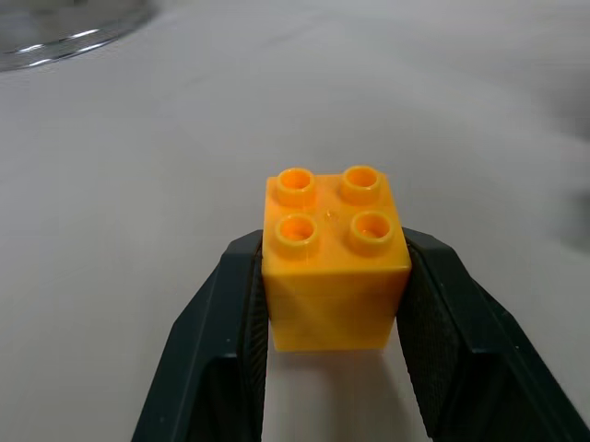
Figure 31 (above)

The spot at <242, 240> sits 85 mm from the camera.
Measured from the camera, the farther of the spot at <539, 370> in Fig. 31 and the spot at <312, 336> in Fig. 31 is the spot at <312, 336> in Fig. 31.
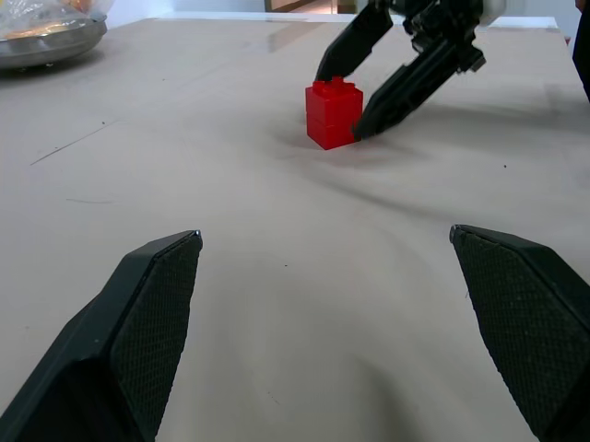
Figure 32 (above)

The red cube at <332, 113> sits 249 mm from the camera.
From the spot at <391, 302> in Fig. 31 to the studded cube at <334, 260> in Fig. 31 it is 18 mm.
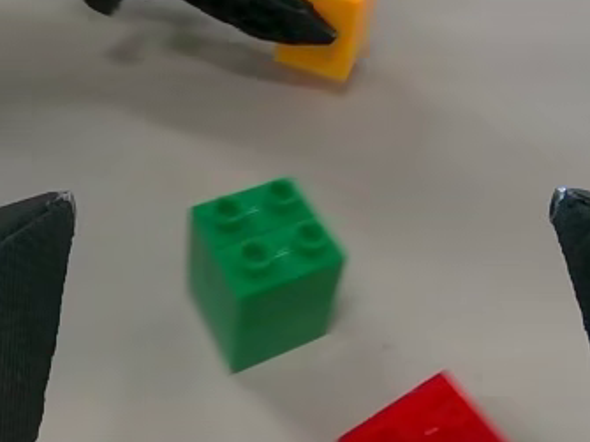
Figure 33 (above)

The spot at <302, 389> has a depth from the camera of 185 mm.
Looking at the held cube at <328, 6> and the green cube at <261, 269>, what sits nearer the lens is the green cube.
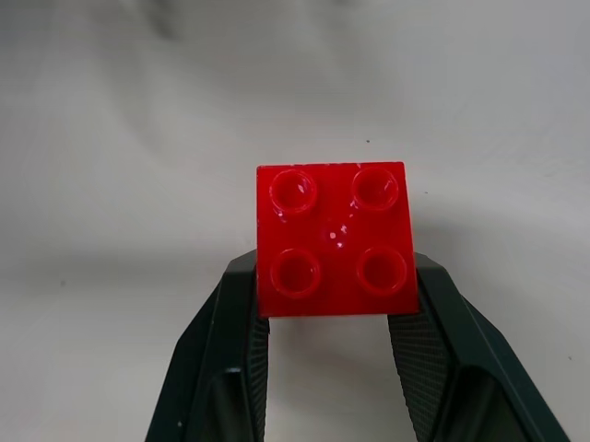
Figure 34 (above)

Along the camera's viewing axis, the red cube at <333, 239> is 72 mm out.
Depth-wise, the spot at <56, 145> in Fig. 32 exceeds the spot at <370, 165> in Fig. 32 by 63 mm.
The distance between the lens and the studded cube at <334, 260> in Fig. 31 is 76 mm.
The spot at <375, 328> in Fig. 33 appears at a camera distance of 200 mm.
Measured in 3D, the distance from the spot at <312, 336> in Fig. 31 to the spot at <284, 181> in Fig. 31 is 41 mm.
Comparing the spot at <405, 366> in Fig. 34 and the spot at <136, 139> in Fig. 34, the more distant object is the spot at <136, 139> in Fig. 34.
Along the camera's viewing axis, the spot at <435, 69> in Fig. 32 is 220 mm out.
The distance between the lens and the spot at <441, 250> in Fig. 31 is 74 mm.
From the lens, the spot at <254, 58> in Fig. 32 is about 485 mm away.
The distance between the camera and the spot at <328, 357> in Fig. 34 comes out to 72 mm.
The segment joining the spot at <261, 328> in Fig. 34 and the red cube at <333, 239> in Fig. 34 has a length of 23 mm.
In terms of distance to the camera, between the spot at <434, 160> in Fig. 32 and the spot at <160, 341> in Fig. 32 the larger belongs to the spot at <434, 160> in Fig. 32.
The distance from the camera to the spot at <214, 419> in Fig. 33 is 176 mm.
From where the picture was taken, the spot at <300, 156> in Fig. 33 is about 240 mm away.
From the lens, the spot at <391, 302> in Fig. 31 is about 82 mm away.
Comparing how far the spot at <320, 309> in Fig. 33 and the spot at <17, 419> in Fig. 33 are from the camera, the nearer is the spot at <17, 419> in Fig. 33.
